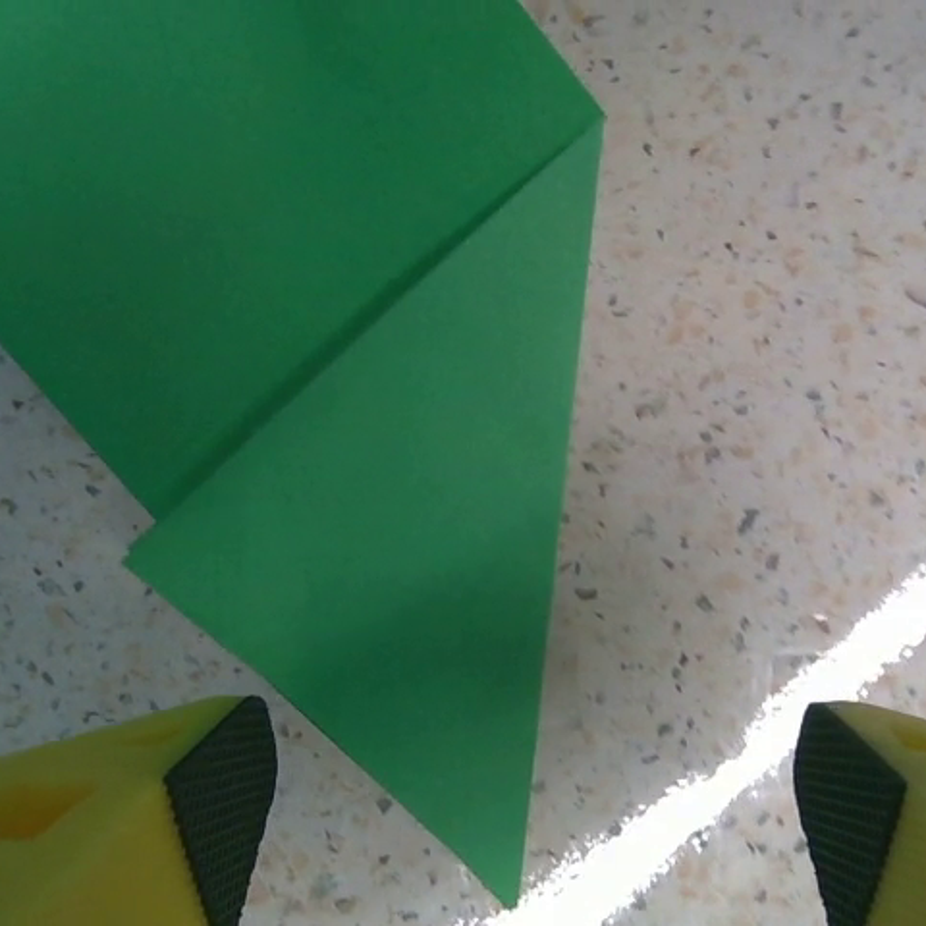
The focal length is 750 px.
Vertically, in the gripper's view, how far is the green paper seen at (224,298) from the jaws' center line (centimetres)? Roughly is fine.
4 up
What's the left-right separation from the fingertips to the green paper seen at (224,298) (centimetres)? Roughly is fine.
6 to the left
Question for the scene: gripper goes 12 centimetres ahead in its facing direction — is the green paper seen at (224,298) still beyond it? True or false?
False.
